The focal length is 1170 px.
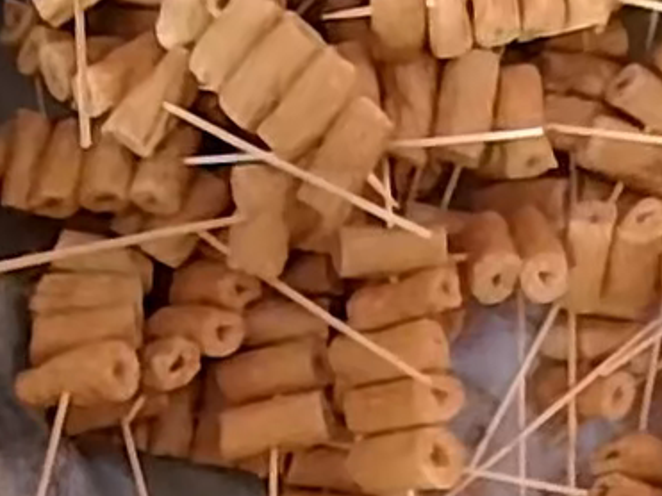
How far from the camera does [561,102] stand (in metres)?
0.448

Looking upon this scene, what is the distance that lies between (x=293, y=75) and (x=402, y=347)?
97mm

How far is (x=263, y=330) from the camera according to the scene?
0.426 m

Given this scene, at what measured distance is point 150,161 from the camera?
417 mm

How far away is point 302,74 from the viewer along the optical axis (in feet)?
1.253

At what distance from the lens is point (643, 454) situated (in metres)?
0.431

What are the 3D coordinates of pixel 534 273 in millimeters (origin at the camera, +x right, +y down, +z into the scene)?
(70, 9, 403)

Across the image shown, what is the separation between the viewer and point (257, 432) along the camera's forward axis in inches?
16.24

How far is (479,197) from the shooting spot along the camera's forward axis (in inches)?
18.09

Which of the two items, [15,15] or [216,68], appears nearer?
[216,68]

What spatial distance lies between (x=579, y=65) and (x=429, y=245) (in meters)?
0.103

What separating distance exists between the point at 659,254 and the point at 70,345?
21.2 cm

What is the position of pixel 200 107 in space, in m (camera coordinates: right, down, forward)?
(-0.046, -0.049, 0.415)

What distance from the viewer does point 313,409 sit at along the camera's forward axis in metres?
0.413

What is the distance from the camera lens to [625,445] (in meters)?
0.431

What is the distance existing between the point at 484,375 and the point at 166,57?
17.6 centimetres

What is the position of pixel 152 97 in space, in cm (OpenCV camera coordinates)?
(-6.2, -5.2, 41.0)

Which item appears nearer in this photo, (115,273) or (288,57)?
(288,57)

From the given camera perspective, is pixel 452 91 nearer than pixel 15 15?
Yes

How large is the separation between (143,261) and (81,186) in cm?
3.6
